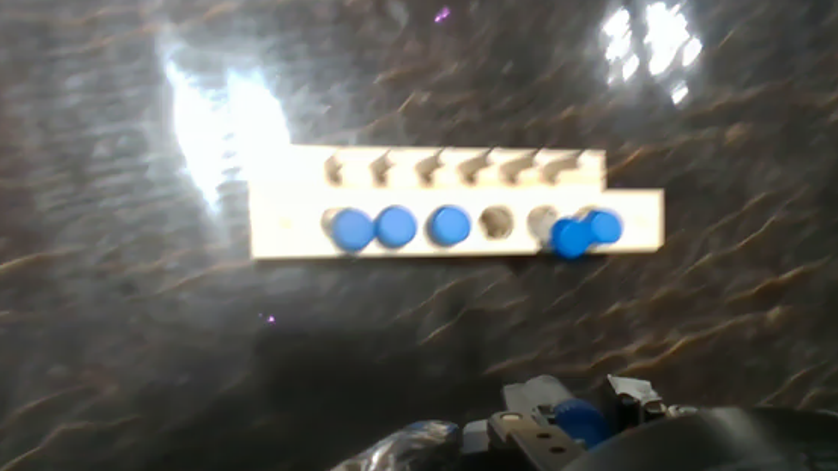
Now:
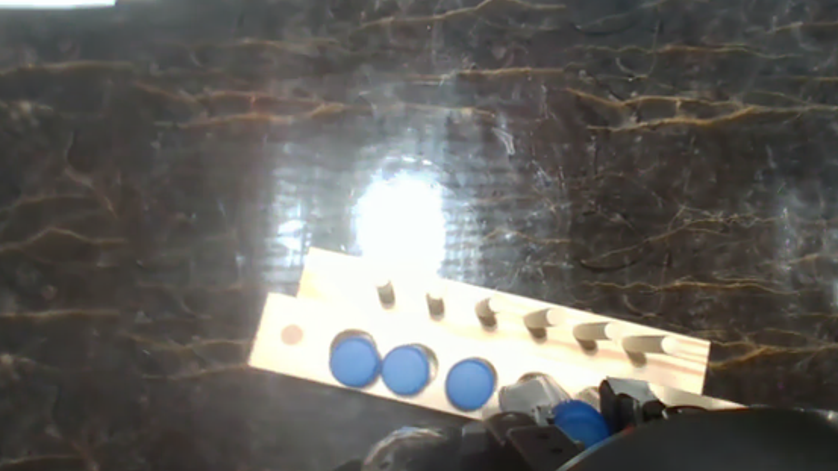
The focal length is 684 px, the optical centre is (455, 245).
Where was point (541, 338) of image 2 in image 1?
[473, 181]
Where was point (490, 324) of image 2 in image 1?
[428, 180]
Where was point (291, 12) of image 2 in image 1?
out of view
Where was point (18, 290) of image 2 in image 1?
out of view
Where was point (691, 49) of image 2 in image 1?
out of view
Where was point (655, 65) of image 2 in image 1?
out of view
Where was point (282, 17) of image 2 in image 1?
out of view
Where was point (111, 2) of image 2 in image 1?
out of view
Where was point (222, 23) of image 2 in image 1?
out of view
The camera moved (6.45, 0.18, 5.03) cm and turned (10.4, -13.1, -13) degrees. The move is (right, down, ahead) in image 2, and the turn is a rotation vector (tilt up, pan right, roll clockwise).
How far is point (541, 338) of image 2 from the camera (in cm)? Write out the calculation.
Match in image 1: (473, 181)
Lens distortion: small
Without the rotation = (473, 181) rotated by (-10.4, 13.1, 13) degrees = (633, 329)
Disparity in x = 633 − 541 = 92 px
Pixels from centre = 633 − 455 = 178 px
Depth = (focal length × move right − pixels from centre × move ahead) / disparity = (684 × 6.45 − 178 × 5.03) / 92 = (4411.8 − 895.34) / 92 = 3516.46 / 92 = 38.2 cm
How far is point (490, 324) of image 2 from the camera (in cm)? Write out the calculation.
Match in image 1: (428, 180)
Lens distortion: small
Without the rotation = (428, 180) rotated by (-10.4, 13.1, 13) degrees = (586, 317)
Disparity in x = 586 − 490 = 96 px
Pixels from centre = 586 − 455 = 131 px
Depth = (focal length × move right − pixels from centre × move ahead) / disparity = (684 × 6.45 − 131 × 5.03) / 96 = (4411.8 − 658.93) / 96 = 3752.87 / 96 = 39.1 cm
